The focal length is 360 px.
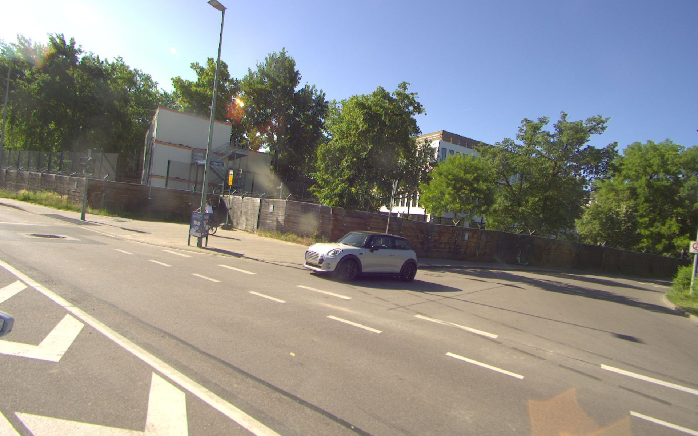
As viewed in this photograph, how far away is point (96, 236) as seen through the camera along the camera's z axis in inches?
516

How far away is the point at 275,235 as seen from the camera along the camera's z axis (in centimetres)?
2080

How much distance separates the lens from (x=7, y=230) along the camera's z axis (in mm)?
11216

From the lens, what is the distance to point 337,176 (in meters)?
20.5

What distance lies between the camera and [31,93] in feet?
111

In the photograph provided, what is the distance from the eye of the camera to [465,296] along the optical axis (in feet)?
33.1

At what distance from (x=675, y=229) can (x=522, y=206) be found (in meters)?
27.2

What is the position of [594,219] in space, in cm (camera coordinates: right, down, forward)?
(2999, -98, 4408)

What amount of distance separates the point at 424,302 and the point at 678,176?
61.1 meters

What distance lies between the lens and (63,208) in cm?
2235

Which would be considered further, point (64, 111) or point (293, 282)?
point (64, 111)

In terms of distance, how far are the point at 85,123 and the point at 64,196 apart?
25.1 meters

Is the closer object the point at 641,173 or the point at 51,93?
the point at 51,93

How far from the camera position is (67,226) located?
1500 cm

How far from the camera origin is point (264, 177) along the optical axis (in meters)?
47.8

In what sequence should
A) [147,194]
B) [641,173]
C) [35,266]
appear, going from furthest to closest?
[641,173]
[147,194]
[35,266]

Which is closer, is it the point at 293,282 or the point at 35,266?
the point at 35,266

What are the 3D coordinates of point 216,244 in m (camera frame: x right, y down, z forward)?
(-5.54, 0.67, 14.78)

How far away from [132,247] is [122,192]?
567 inches

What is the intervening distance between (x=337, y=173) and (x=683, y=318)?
1563 cm

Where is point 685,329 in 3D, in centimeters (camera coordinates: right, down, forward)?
(923, 270, 988)

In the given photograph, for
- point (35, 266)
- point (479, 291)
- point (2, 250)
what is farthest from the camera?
point (479, 291)

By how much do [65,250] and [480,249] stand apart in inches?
915
